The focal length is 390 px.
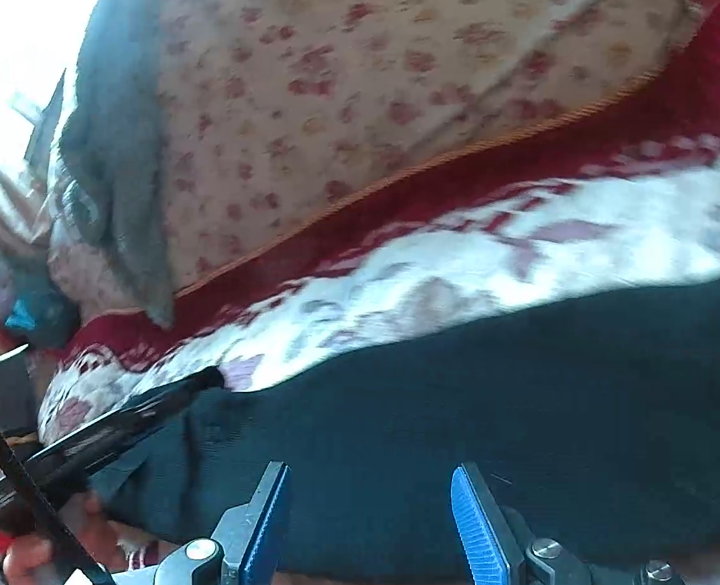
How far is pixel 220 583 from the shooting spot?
6.0 cm

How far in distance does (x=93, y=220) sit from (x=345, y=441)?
684 millimetres

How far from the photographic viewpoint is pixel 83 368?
658 mm

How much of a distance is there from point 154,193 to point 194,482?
51.0 cm

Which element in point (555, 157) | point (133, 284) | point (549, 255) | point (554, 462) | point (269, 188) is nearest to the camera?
point (554, 462)

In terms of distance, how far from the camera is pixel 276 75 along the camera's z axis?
1.397ft

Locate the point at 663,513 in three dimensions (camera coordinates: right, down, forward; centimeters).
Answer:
(9.7, 6.3, 8.1)

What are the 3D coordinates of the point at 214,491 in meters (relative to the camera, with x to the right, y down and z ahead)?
(-0.091, 0.118, 0.207)

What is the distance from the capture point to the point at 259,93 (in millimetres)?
442

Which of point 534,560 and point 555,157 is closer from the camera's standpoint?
point 534,560

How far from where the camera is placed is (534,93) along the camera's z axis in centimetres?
31.7

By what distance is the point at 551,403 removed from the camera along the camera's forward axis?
0.413 feet

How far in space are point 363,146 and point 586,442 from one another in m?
0.372

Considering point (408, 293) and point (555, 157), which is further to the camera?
point (555, 157)

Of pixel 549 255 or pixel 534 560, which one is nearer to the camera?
pixel 534 560

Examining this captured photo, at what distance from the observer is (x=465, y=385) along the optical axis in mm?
153

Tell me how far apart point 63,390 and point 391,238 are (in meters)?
0.757

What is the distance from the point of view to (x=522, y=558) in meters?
0.062

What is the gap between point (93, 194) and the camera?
56.8cm

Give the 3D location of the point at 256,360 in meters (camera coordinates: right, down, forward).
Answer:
(-0.093, 0.058, 0.339)

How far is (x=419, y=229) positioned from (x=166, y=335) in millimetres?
521

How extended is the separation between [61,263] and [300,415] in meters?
0.995

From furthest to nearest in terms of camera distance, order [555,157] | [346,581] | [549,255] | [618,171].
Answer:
[555,157]
[618,171]
[549,255]
[346,581]
